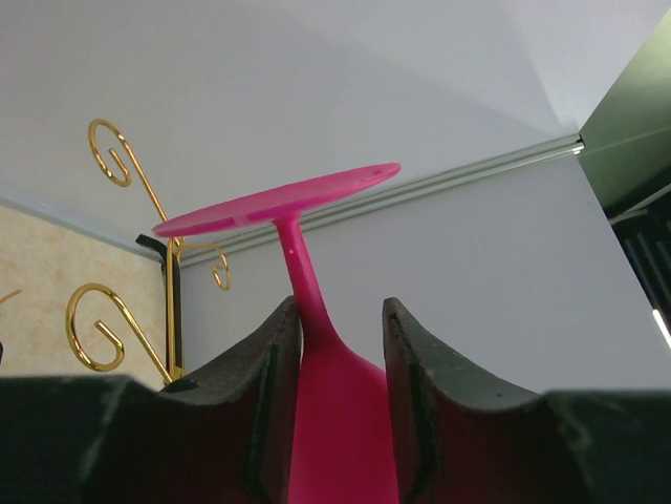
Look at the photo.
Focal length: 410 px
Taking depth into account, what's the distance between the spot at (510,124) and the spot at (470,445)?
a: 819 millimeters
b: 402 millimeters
a: 819 millimeters
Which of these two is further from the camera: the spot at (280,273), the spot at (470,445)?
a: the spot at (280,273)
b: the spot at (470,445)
a: the spot at (280,273)
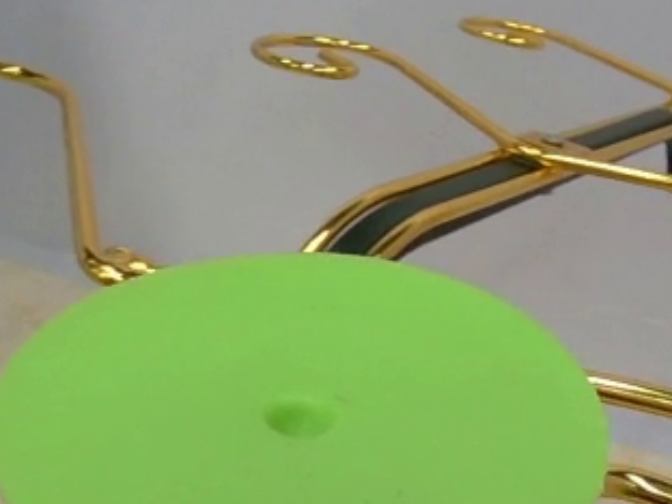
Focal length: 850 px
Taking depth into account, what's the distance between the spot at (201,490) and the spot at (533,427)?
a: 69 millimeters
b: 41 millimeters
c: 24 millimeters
b: 41 millimeters
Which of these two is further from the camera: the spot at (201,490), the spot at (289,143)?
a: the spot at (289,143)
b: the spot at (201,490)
a: the spot at (289,143)
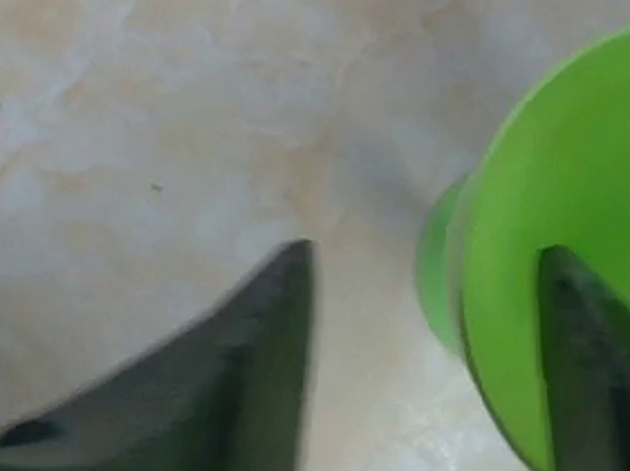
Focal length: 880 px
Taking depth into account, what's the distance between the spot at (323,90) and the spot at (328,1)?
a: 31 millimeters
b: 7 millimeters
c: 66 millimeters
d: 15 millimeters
a: 31 millimeters
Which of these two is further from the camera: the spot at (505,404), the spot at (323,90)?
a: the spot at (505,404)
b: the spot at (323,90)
b: the spot at (323,90)
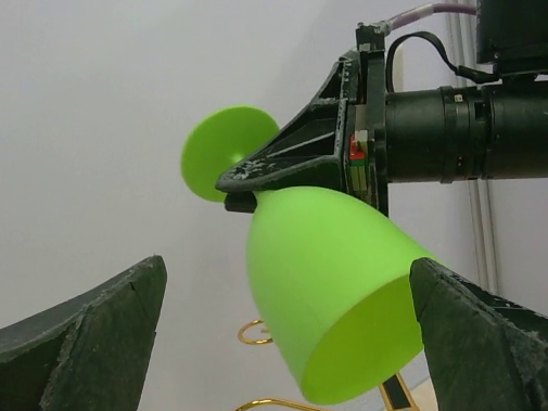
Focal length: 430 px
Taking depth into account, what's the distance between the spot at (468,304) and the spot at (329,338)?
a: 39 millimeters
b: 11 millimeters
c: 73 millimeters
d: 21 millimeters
c: 73 millimeters
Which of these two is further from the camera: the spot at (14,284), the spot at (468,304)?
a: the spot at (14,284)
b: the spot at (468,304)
a: the spot at (14,284)
